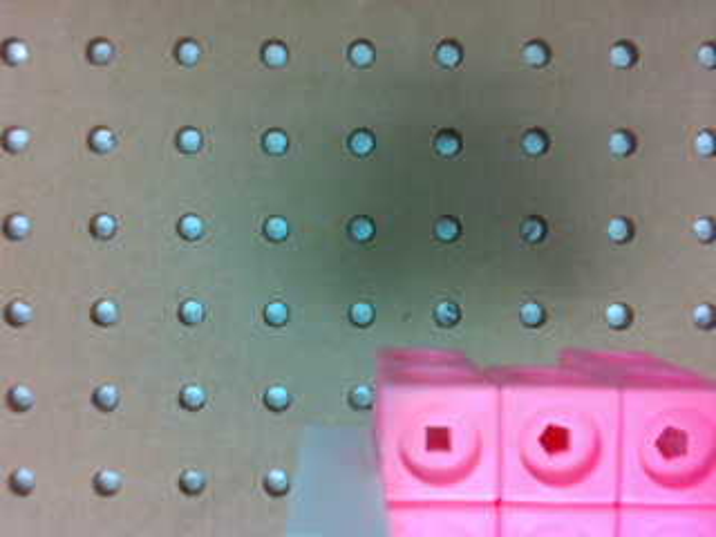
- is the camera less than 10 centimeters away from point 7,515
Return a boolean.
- false
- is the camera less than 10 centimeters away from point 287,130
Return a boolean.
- false
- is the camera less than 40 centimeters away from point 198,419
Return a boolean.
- true
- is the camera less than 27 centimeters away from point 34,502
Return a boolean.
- true
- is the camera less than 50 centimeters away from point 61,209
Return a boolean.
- true
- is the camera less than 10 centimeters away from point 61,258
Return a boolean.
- false
